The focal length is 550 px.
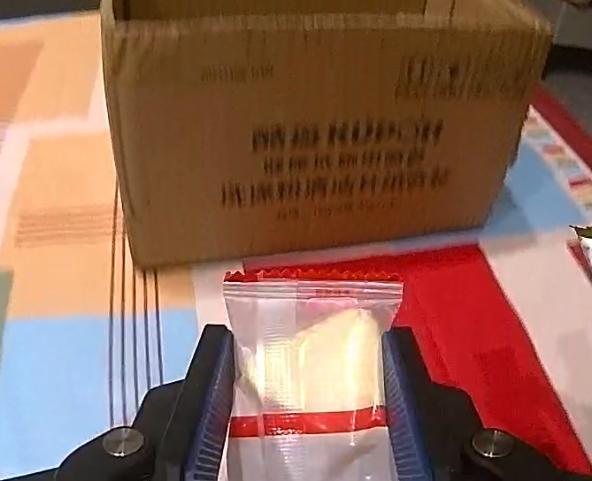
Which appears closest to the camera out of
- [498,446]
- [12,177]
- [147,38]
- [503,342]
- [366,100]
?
[498,446]

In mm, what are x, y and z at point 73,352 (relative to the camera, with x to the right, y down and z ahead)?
(-119, 61, 271)

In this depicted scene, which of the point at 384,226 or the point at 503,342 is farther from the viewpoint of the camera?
the point at 384,226

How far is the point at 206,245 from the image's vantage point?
0.305 meters

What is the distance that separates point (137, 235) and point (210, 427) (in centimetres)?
21.0

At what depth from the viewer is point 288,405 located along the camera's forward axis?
0.401ft

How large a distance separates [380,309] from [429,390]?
4.3 centimetres

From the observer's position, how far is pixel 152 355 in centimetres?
27.7

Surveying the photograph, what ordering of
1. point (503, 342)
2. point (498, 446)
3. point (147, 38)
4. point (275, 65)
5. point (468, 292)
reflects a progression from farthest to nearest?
point (468, 292) → point (503, 342) → point (275, 65) → point (147, 38) → point (498, 446)

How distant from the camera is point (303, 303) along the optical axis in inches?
5.31

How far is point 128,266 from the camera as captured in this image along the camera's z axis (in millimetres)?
316

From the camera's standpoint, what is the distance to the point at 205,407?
0.308 feet

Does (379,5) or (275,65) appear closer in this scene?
(275,65)

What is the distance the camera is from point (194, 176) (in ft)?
0.874

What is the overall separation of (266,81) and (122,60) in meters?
0.065

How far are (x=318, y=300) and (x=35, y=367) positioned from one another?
19.8 centimetres

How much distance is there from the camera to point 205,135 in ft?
0.821

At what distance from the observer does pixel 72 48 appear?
0.508 metres

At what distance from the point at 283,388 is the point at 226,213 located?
0.178 m

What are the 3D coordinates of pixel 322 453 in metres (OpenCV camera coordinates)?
(0.006, 0.049, 0.118)

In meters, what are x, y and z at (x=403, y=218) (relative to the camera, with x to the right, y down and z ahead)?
(0.066, -0.013, 0.329)

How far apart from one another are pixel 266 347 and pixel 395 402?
0.123ft

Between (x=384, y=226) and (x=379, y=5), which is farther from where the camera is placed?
(x=379, y=5)
